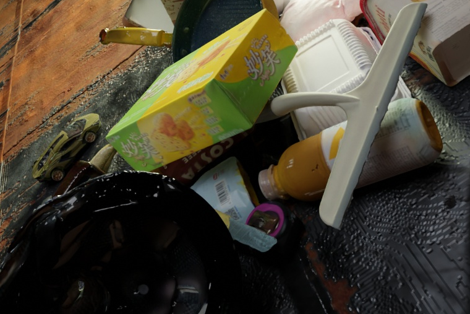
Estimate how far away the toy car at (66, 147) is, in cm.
101.9
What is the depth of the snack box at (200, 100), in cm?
69.1
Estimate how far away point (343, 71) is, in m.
0.66
